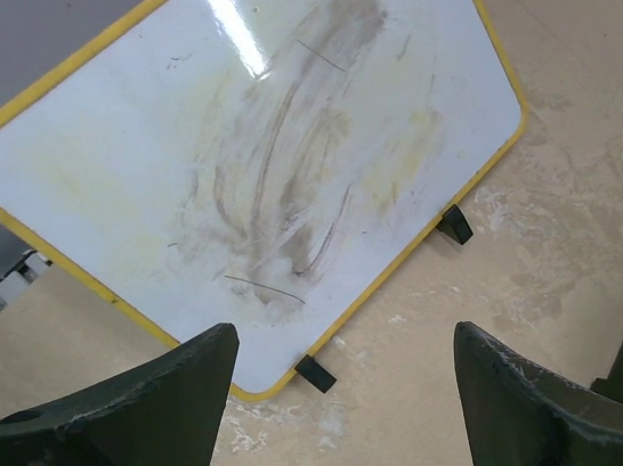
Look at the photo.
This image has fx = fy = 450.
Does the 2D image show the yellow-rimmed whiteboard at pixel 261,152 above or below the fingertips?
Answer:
Above.
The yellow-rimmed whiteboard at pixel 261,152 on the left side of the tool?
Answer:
Yes.
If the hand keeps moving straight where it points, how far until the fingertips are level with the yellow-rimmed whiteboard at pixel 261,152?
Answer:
Around 135 millimetres.
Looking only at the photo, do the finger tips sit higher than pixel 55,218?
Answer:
No.
